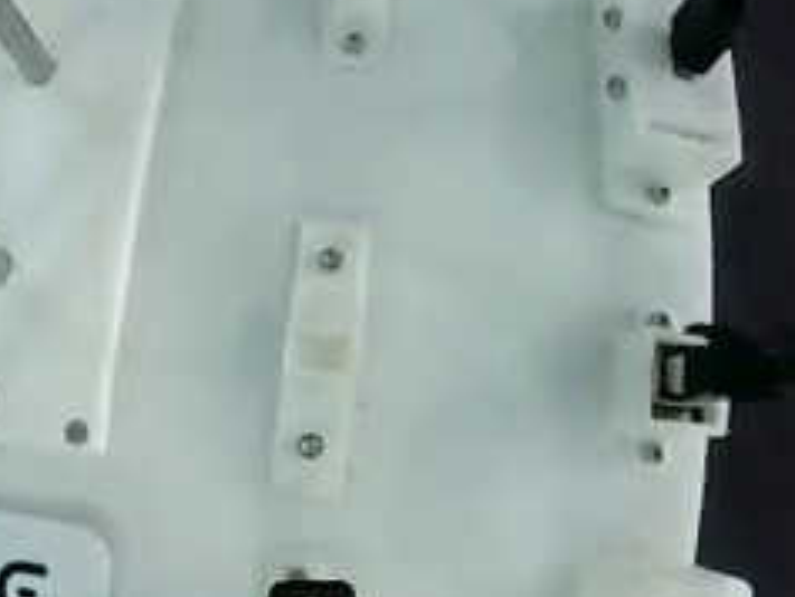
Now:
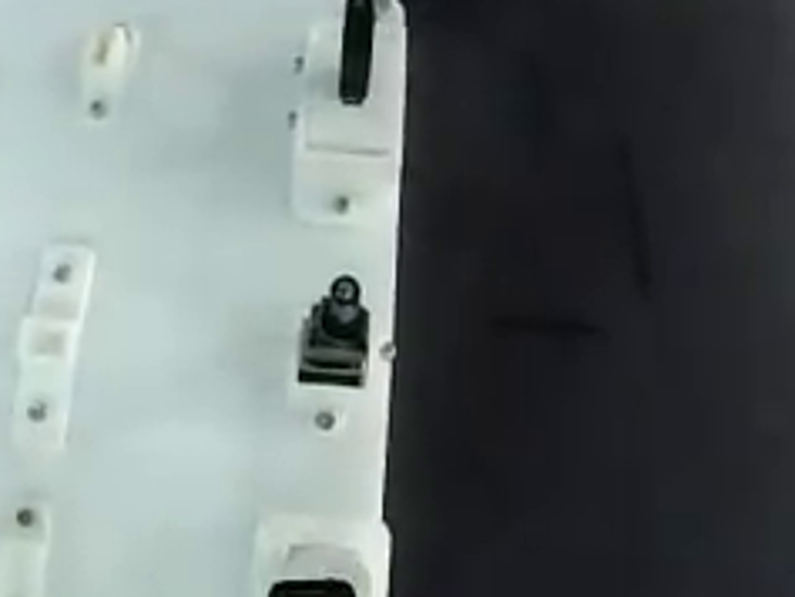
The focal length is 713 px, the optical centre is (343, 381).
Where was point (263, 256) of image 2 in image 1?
[579, 250]
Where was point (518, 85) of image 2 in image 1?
[793, 64]
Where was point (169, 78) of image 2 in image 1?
[436, 14]
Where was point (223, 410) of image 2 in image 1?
[541, 440]
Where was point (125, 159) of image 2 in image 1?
[396, 113]
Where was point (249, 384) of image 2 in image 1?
[570, 409]
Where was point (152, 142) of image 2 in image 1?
[428, 94]
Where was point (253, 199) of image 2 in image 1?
[561, 178]
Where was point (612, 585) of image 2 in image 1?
out of view
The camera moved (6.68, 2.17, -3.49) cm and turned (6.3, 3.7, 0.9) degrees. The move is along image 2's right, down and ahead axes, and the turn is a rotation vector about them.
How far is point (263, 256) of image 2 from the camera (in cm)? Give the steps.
Same point in image 1: (579, 250)
Lens distortion: too large to triangulate
Depth by eye ≈ 19.8 cm
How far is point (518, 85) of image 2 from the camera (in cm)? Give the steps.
Same point in image 1: (793, 64)
Lens distortion: too large to triangulate
Depth by eye ≈ 22.7 cm
